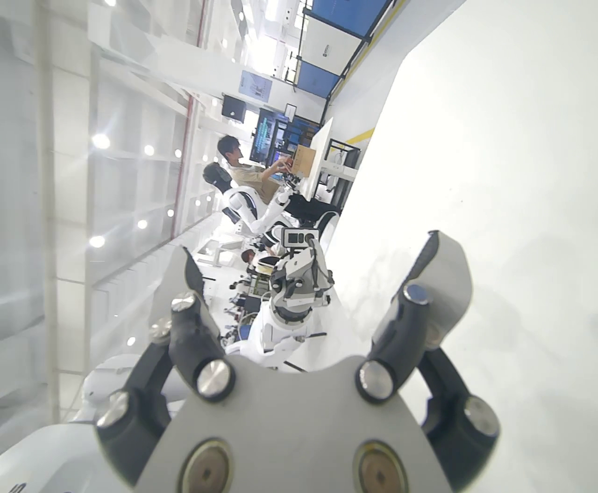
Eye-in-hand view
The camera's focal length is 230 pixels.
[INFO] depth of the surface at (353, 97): 277.9 cm
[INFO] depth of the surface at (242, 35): 459.1 cm
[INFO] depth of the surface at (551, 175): 17.7 cm
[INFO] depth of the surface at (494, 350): 18.2 cm
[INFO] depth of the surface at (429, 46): 40.1 cm
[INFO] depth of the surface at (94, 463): 27.6 cm
